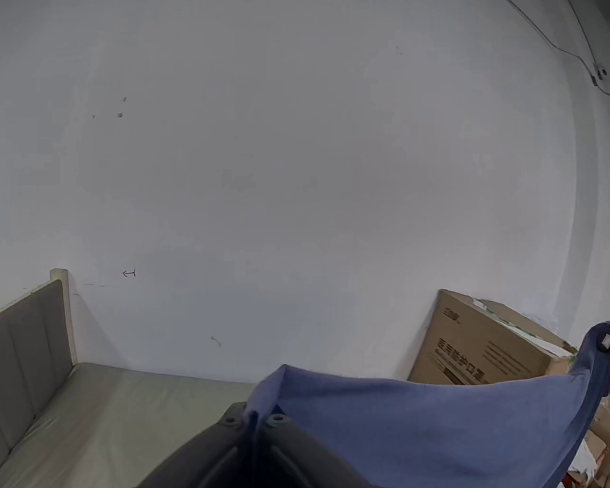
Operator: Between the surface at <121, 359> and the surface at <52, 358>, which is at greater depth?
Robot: The surface at <121, 359> lies farther out.
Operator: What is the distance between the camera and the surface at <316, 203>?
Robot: The surface at <316, 203> sits about 36.3 inches away.
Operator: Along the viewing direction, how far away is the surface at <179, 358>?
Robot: About 34.4 inches from the camera.
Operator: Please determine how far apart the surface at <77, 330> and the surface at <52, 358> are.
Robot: About 8.0 inches apart.
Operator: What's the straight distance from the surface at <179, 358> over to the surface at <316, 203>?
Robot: It's about 30.0 inches.
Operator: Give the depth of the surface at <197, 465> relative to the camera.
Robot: It's about 2.1 inches away.
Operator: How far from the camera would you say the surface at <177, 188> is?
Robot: I'd say 31.4 inches.
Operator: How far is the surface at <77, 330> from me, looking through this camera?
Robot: Somewhere near 29.5 inches.
